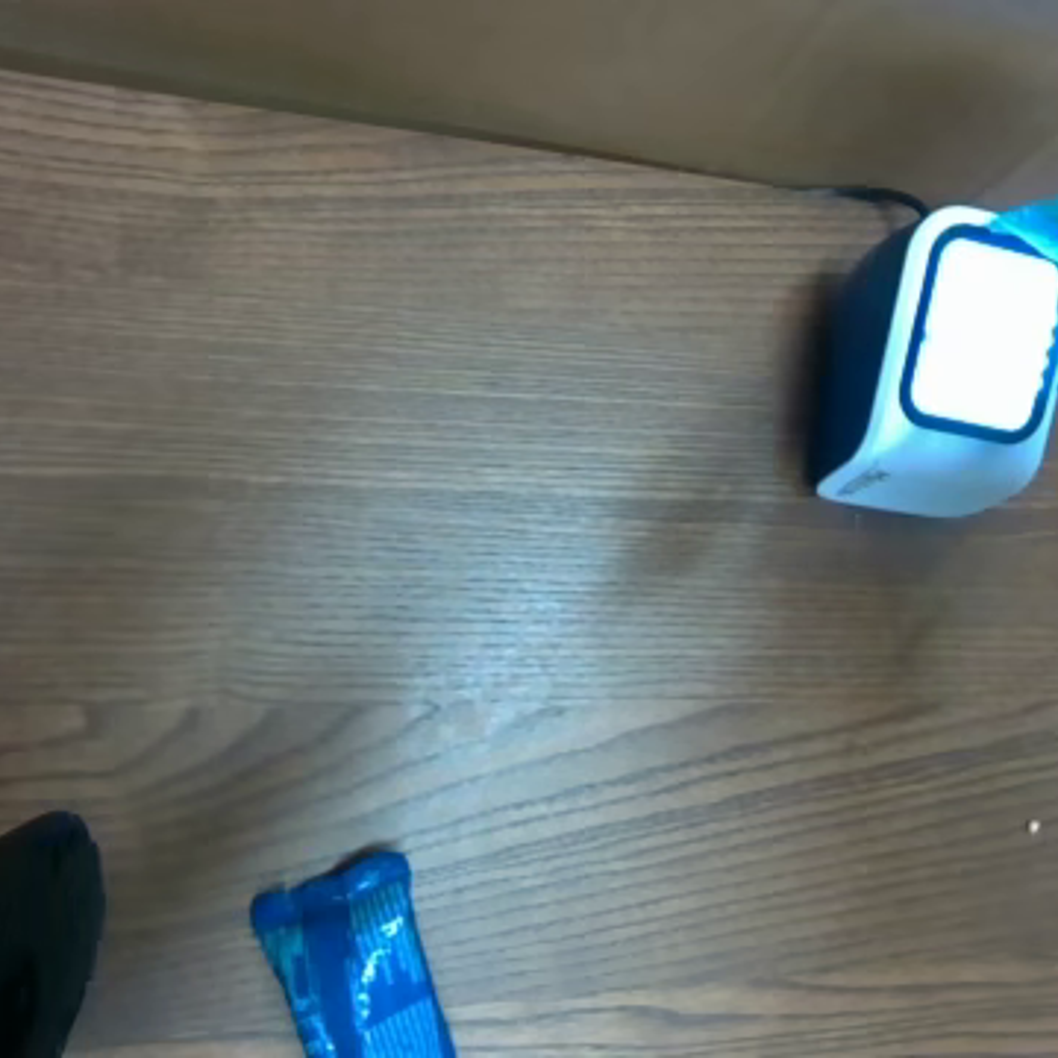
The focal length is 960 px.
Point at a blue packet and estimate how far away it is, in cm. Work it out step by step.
Position in the image: (333, 927)
Endpoints: (282, 987), (422, 952)
Apparent size = √((422 − 282)² + (987 − 952)²) = 144 px
True size ≈ 5.2 cm
Depth = focal length × true size / apparent size = 960 × 5.2 / 144 = 34.7 cm
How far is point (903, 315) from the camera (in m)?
0.397
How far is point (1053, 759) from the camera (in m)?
0.475
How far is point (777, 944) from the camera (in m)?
0.420
